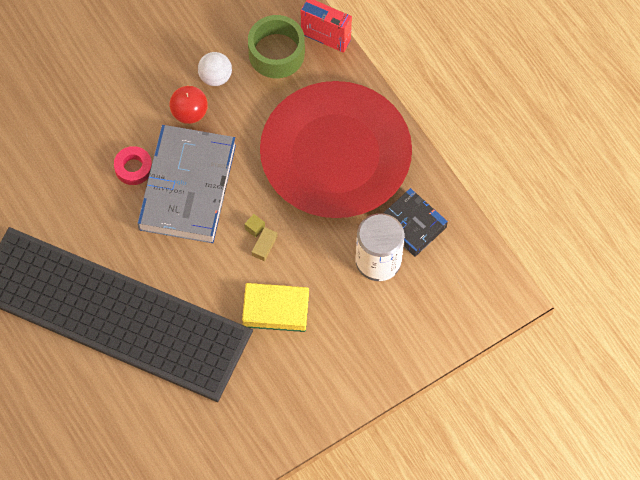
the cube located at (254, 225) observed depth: 3.0m.
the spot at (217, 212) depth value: 3.0m.
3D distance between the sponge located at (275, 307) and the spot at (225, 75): 0.4m.
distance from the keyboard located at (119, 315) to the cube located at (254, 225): 0.3m.
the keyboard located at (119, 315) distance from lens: 3.0m.
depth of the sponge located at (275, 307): 3.0m.
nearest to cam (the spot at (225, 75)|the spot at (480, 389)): The spot at (225, 75).
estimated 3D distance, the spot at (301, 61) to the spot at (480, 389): 0.8m.
